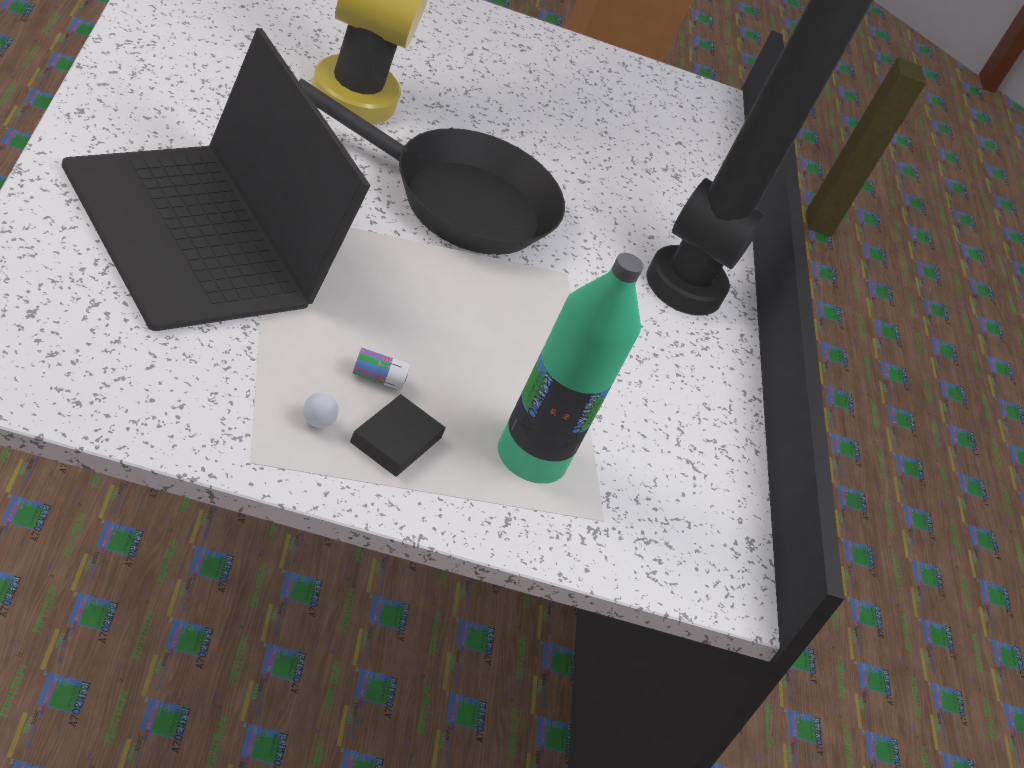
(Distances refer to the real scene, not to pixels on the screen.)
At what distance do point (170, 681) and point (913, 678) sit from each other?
136.4 centimetres

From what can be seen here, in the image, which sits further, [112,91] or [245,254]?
[112,91]

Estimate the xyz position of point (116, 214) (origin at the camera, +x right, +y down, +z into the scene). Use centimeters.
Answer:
(-47.9, -20.5, 181.4)

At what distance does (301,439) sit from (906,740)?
1.476 metres

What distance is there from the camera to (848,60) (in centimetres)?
447.7

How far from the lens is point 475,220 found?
2058mm

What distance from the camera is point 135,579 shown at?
236.5 centimetres

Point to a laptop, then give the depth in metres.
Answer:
(228, 205), 1.894 metres

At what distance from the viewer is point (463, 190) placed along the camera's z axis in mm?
2097

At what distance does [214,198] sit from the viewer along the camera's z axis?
1.893 m

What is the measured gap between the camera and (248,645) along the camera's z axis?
234.8cm

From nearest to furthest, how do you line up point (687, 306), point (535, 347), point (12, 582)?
point (535, 347) < point (687, 306) < point (12, 582)

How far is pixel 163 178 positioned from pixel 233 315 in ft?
0.804

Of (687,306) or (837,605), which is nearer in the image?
(837,605)

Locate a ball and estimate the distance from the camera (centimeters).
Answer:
[320, 410], 166.7 centimeters

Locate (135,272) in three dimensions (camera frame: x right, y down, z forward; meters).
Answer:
(-0.442, -0.131, 1.755)

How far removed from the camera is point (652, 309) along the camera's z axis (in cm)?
205.5

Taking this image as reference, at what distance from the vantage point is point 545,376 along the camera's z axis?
5.428ft

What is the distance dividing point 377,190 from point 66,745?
904 millimetres
